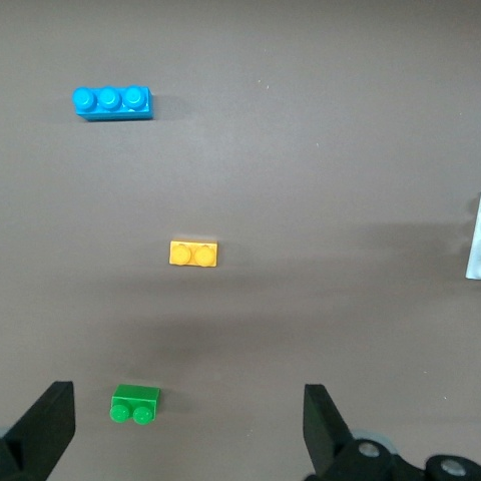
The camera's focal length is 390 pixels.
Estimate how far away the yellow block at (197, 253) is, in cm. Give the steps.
Actual size ≈ 6.1 cm
Edges: (171, 252), (217, 254)
Apparent size = √((217 − 171)² + (254 − 252)²) = 46 px
Depth = focal length × actual size / apparent size = 390 × 6.1 / 46 = 51.7 cm
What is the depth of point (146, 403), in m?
0.55
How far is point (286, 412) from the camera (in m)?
0.59
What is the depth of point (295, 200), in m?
0.55
